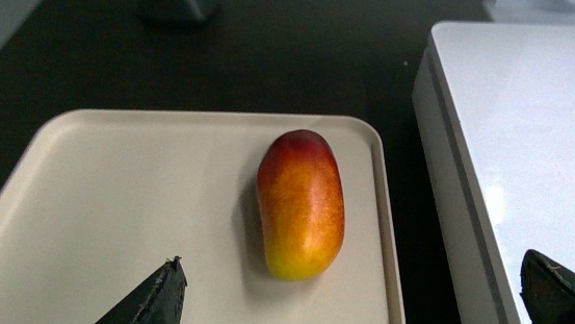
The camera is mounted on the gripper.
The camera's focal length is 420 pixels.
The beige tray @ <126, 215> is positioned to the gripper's left.
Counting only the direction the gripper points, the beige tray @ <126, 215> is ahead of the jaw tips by 18.6 cm.
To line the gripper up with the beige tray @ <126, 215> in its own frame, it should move 15.2 cm left and 12.4 cm down.
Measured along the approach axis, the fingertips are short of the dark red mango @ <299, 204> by 14.4 cm.
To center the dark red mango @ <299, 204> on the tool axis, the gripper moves 1.7 cm left and 8.5 cm down.
